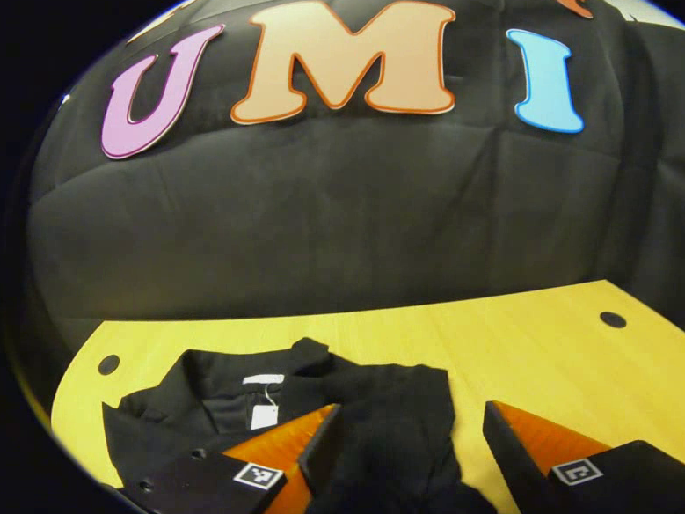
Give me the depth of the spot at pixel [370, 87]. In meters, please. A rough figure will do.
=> 0.34 m
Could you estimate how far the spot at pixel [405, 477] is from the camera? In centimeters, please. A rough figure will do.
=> 16 cm
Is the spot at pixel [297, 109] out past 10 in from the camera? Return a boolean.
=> true
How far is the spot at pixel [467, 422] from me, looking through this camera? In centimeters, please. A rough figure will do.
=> 22 cm
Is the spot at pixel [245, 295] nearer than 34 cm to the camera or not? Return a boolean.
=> false
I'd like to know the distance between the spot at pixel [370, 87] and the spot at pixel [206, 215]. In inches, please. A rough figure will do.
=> 13 in
